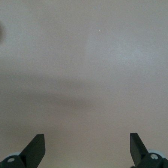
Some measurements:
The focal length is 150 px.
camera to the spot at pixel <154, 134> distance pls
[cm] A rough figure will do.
about 62 cm
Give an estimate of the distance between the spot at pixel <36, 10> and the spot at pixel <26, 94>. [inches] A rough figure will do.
about 14 in
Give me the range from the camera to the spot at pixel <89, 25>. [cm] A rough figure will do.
about 60 cm
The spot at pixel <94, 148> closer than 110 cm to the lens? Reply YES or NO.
YES
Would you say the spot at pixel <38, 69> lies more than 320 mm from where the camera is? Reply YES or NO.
YES
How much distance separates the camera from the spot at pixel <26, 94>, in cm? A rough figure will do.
about 67 cm
